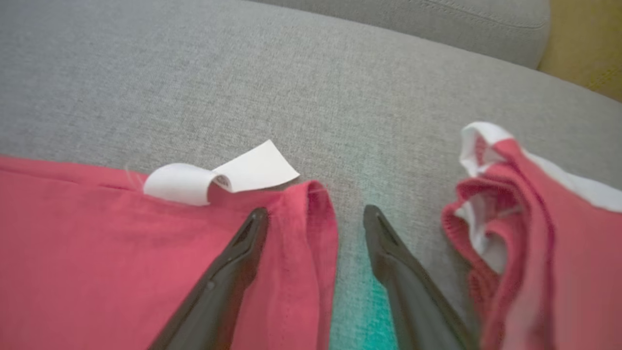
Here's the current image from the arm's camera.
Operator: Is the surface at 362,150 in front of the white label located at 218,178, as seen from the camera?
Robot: No.
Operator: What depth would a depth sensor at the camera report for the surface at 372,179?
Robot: Estimated at 4.6 in.
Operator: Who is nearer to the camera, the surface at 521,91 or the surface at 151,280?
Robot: Should be the surface at 151,280.
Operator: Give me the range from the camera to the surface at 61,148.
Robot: Approximately 4.2 in.
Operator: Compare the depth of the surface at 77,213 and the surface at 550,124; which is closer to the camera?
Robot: The surface at 77,213 is nearer the lens.
